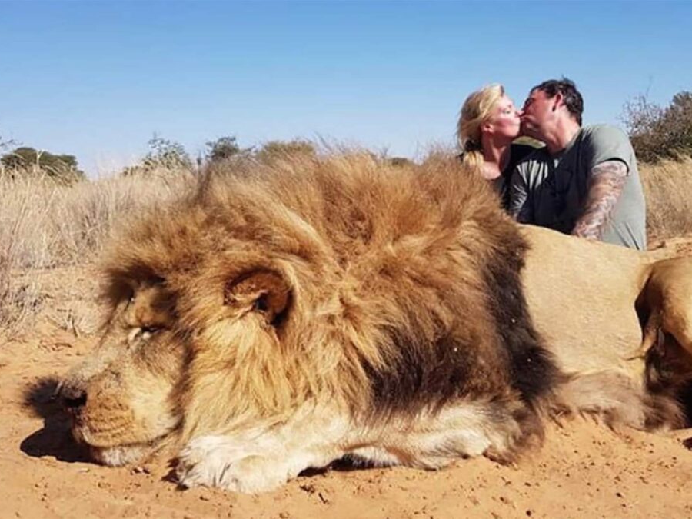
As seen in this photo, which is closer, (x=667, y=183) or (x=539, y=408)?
(x=539, y=408)

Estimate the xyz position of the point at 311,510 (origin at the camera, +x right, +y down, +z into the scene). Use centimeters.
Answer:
(-11, 80, 277)

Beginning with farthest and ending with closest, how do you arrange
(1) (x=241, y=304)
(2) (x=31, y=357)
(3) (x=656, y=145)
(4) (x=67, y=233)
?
(3) (x=656, y=145), (4) (x=67, y=233), (2) (x=31, y=357), (1) (x=241, y=304)

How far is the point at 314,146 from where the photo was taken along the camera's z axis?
3463mm

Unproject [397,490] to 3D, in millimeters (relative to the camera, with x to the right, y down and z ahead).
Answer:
(174, 785, 2931)

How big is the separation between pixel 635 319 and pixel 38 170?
6.63m

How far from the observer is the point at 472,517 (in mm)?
2780

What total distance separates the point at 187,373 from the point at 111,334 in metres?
0.33

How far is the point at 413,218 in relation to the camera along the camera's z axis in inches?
126

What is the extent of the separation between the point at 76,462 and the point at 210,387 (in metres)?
0.64

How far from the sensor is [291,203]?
123 inches

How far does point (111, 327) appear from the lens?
312 centimetres

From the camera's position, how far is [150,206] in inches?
134

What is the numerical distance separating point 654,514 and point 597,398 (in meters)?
0.86

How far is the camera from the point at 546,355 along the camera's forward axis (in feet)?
11.7

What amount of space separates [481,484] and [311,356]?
2.46 ft

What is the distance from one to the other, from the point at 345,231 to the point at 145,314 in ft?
2.48

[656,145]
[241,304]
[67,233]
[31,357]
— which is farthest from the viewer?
[656,145]

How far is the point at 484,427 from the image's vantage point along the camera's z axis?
3.15 meters

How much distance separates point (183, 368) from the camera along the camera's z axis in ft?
9.84

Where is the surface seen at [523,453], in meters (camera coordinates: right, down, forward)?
(0.67, 0.73, 3.24)

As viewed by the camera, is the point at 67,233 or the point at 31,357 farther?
the point at 67,233

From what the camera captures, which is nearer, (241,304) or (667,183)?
(241,304)
